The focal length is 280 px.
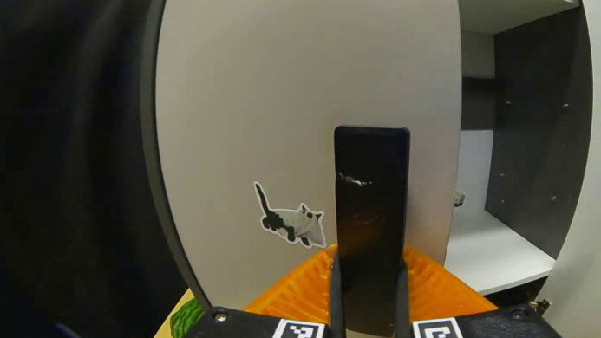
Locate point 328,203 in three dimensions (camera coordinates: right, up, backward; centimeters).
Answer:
(1.6, -2.4, -17.0)

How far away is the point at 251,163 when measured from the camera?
0.19m

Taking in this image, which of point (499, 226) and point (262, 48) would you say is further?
point (499, 226)

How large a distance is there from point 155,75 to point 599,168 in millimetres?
520

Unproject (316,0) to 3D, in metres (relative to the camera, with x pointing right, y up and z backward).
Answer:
(0.004, 0.110, -0.134)

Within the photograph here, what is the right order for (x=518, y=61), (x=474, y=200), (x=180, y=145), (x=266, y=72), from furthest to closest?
1. (x=474, y=200)
2. (x=518, y=61)
3. (x=180, y=145)
4. (x=266, y=72)

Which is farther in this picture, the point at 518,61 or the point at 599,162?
the point at 518,61

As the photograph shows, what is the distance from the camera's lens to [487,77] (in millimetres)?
431

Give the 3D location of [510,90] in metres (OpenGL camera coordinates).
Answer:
(0.383, 0.155, -0.383)

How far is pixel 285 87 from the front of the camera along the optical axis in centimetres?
16.1

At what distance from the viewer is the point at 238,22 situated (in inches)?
6.46

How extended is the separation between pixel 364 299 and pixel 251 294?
17.4 cm

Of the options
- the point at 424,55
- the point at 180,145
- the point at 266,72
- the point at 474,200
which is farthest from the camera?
the point at 474,200

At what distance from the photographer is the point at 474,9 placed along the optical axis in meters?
0.29

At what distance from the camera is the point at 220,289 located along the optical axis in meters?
0.28

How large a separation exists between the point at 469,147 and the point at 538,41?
27.8 cm

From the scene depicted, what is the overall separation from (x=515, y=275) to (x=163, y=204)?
0.47 m

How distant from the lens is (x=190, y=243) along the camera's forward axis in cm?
27.2

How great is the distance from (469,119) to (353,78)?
447 millimetres

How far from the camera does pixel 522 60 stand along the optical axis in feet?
1.08

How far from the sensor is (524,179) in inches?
14.60

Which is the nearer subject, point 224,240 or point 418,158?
point 418,158

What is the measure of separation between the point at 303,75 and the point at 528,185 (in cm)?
44.9
